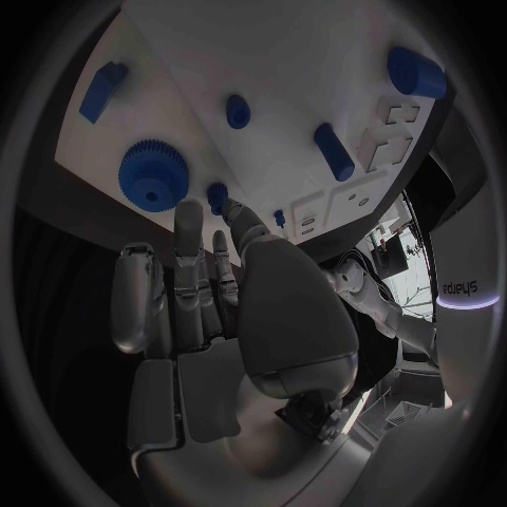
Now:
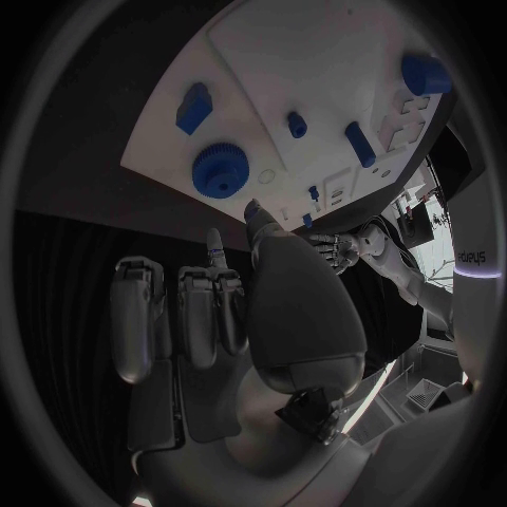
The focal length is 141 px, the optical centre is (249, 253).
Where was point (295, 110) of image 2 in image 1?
[237, 93]
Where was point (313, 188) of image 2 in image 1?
[278, 212]
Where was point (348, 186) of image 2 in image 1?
[320, 213]
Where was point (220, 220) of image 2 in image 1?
[168, 239]
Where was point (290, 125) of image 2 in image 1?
[227, 109]
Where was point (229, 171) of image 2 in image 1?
[156, 177]
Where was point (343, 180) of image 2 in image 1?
[315, 205]
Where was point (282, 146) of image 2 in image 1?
[225, 147]
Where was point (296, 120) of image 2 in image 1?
[235, 103]
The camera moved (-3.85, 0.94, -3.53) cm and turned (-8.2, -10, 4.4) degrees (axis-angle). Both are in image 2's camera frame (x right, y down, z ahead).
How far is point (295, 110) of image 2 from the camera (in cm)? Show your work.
In image 1: (237, 93)
Lens distortion: too large to triangulate
Depth by eye ≈ 8.6 cm
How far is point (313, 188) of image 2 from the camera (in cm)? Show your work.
In image 1: (278, 212)
Lens distortion: too large to triangulate
Depth by eye ≈ 21.5 cm
